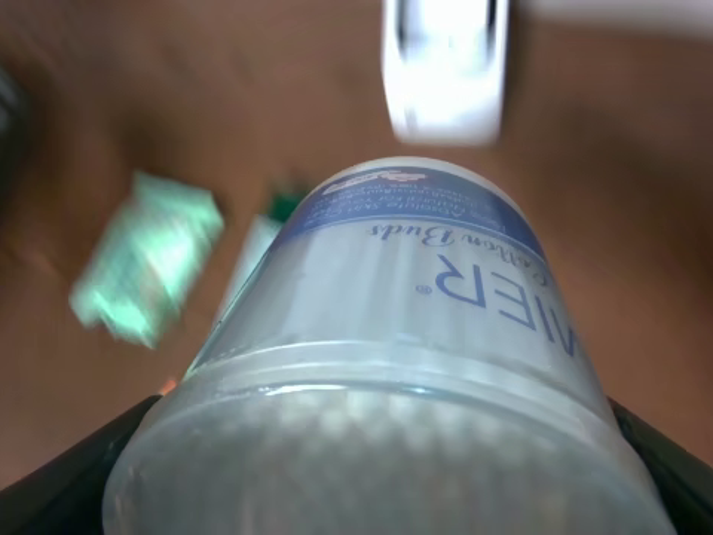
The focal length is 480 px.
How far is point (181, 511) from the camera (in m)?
0.07
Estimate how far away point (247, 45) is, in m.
0.45
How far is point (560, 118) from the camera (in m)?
0.38
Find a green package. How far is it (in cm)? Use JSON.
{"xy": [131, 289], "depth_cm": 39.1}
